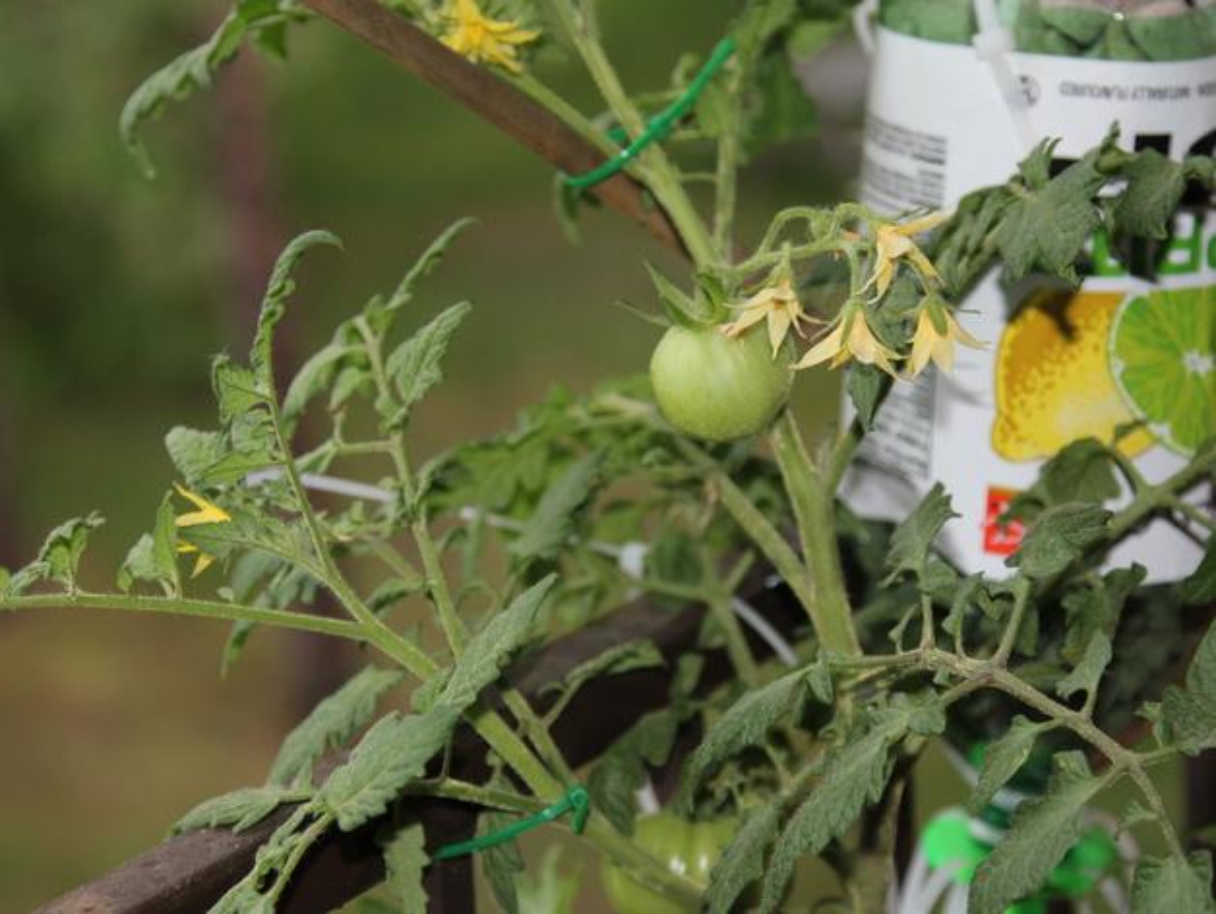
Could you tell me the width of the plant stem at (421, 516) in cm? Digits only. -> 0.5
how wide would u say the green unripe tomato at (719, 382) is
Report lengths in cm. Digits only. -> 3.6
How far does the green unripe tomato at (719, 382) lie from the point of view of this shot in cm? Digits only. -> 67.9
